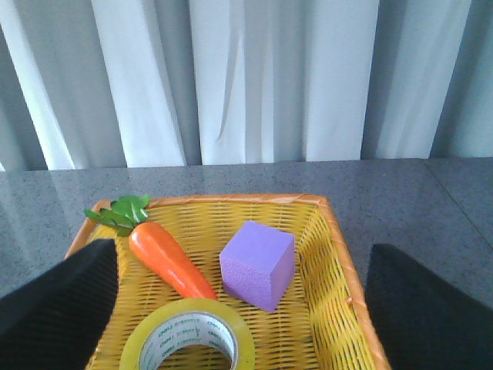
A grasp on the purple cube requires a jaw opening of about 0.083 metres.
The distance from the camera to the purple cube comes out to 0.388 metres.
